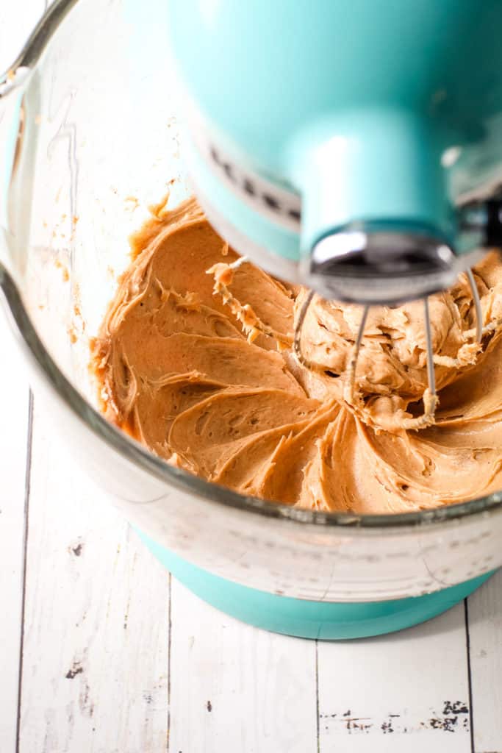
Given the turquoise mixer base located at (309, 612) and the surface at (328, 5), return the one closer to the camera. The surface at (328, 5).
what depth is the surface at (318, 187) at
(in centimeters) ~44.7 cm.
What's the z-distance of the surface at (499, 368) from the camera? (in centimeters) ~71.5 cm.
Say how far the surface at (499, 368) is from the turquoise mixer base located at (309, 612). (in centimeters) ~16.4 cm.
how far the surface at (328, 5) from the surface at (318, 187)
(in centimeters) ~5.9 cm.
